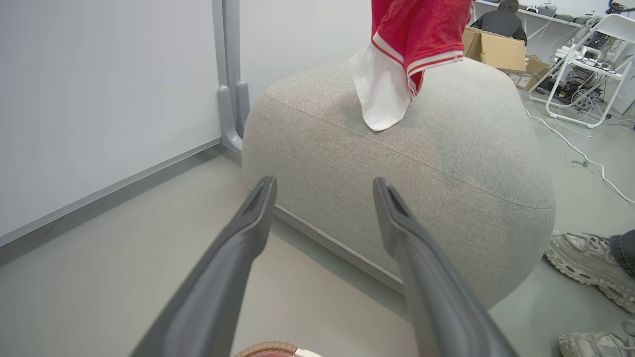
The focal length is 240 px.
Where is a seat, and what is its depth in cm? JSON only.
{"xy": [421, 163], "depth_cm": 34.9}
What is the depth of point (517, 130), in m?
0.422
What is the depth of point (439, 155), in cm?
35.0
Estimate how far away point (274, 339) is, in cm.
42.0
